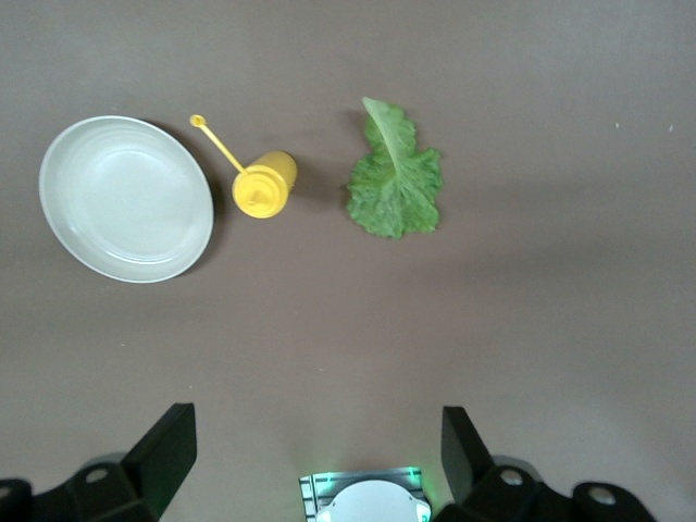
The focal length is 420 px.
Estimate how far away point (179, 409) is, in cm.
14.2
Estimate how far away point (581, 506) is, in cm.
9.4
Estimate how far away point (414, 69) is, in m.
0.465
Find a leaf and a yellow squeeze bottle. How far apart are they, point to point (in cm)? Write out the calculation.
Leaf: at (395, 185), depth ≈ 48.7 cm
Yellow squeeze bottle: at (262, 185), depth ≈ 35.9 cm
Difference in the image plane ≈ 12.9 cm
Depth difference = 48.7 - 35.9 = 12.8 cm
Total distance = sqrt(difference in the image plane^2 + depth difference^2) = sqrt(12.9^2 + 12.8^2) = 18.2 cm
